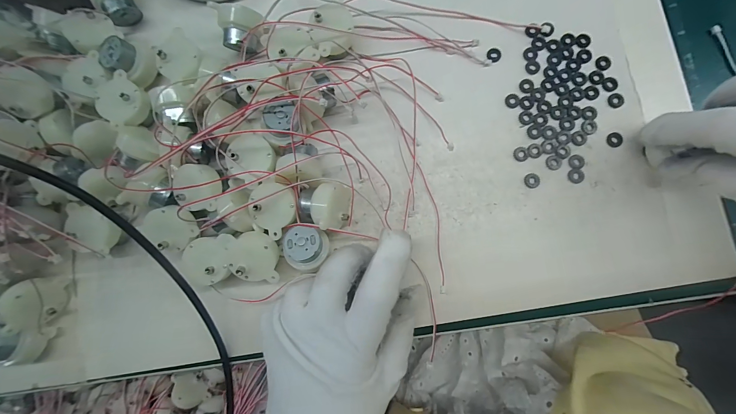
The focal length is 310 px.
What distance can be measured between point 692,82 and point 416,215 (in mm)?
221

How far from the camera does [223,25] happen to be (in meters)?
0.226

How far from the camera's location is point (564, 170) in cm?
22.3

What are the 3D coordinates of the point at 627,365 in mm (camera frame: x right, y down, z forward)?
(228, 139, 270)

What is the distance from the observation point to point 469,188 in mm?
228

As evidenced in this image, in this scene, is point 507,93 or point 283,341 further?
point 507,93

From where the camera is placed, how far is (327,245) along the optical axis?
0.710ft

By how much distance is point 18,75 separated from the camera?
208mm

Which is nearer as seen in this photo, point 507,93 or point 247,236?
point 247,236

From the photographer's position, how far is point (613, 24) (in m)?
0.232

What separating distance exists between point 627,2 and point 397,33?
177 mm

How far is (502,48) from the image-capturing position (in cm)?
23.4

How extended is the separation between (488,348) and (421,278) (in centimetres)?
15.3

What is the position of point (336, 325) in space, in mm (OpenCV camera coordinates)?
(-18, 69, 181)

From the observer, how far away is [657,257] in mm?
216

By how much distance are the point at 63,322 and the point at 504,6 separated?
1.357 ft

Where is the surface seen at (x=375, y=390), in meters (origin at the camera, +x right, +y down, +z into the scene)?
(0.005, 0.108, 0.181)

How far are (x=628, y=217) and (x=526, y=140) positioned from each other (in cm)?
8.8

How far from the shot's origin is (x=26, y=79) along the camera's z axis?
0.688 ft

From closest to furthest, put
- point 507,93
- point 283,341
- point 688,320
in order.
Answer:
point 283,341, point 507,93, point 688,320

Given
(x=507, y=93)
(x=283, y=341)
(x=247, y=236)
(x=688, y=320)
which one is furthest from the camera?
(x=688, y=320)

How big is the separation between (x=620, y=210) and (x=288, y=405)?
25.7 centimetres
